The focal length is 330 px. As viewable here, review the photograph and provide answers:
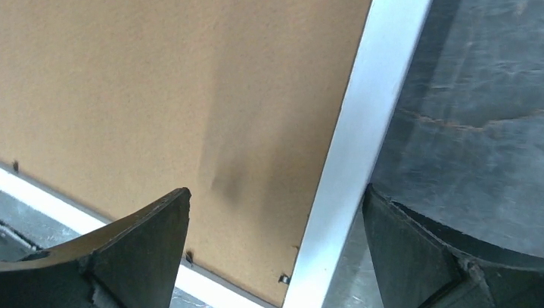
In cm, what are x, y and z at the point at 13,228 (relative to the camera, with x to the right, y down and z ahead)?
(-23.4, 6.8, 29.7)

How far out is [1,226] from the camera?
0.993ft

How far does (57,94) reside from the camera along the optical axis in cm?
21.8

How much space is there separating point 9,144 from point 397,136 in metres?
0.281

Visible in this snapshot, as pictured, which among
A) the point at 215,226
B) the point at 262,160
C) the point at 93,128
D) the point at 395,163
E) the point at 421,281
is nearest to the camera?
the point at 421,281

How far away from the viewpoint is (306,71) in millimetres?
147

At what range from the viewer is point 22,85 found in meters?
0.231

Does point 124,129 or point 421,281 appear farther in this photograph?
point 124,129

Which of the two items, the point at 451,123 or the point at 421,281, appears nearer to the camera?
the point at 421,281

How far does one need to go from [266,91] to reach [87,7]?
122mm

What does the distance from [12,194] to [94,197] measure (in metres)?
0.089

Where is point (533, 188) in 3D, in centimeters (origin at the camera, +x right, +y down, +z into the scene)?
(10.3, 1.3, 12.6)

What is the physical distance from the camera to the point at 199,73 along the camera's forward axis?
170 millimetres

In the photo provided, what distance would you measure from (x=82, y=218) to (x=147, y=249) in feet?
0.541

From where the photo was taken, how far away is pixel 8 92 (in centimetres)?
23.9

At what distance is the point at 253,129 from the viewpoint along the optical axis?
165 mm

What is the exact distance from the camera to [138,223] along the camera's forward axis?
0.099 meters

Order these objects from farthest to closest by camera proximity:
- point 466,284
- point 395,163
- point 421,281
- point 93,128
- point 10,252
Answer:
point 10,252
point 93,128
point 395,163
point 421,281
point 466,284

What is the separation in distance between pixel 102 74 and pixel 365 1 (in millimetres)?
155

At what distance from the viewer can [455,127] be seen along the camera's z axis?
0.430ft

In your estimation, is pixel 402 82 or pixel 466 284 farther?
pixel 402 82

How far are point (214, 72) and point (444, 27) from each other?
4.11 inches

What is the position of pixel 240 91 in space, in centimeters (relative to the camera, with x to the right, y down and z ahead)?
(-1.6, -3.1, 16.3)
